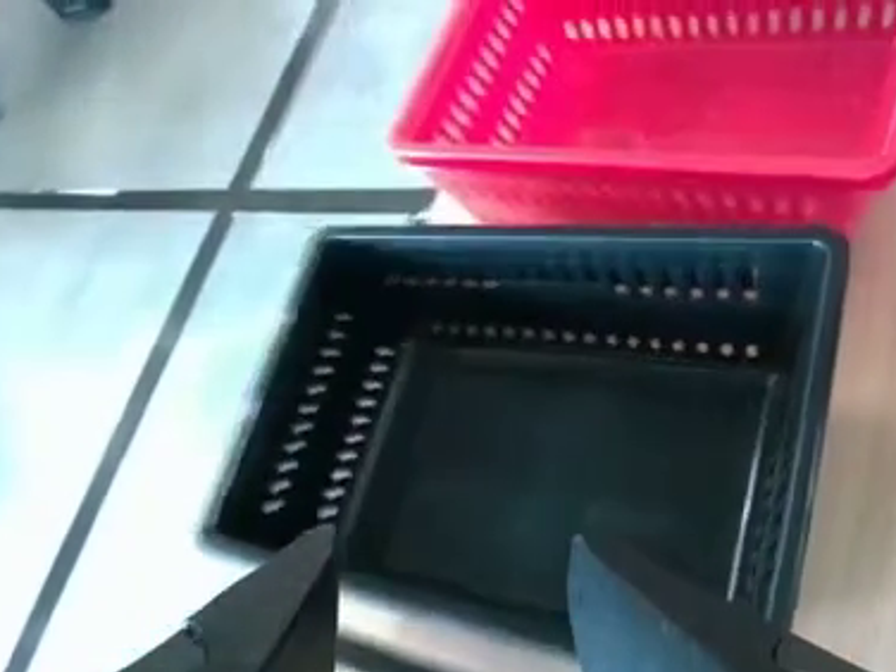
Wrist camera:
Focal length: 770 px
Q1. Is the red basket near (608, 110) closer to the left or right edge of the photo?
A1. Right.

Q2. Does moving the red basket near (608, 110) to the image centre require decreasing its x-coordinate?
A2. Yes.

